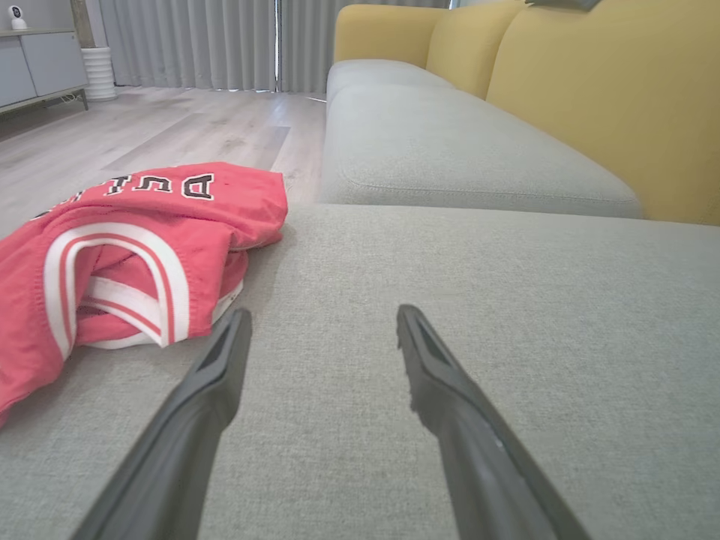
What is the range offset of point x=489, y=130 behind point x=97, y=351 in metres?
0.621
In this image, which is closer: point x=633, y=157 or point x=349, y=487?
point x=349, y=487
How far into the scene is point x=236, y=460, counting from the camera in metres?
0.174
Can you tell how far point x=202, y=404 is from the camera in metres?
0.071
What depth does the camera see point x=359, y=64 at in metres?
2.182
Estimate, in the real 3D scene, the distance from point x=236, y=460 to point x=359, y=64. (in metres)
2.388
Estimate the true distance between point x=202, y=404 and point x=489, y=130. (in metres)
0.898
